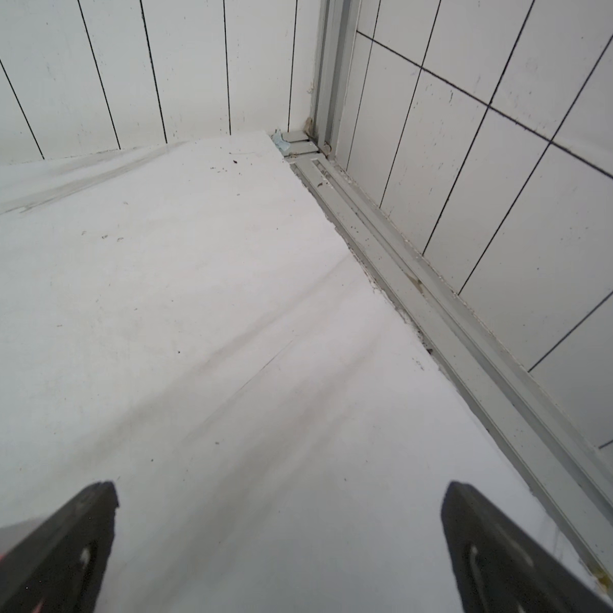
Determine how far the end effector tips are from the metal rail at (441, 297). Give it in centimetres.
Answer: 22.7 cm
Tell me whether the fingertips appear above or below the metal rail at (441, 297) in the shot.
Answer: below
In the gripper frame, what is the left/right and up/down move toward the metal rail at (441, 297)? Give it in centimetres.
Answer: 12.6 cm right / 2.8 cm down
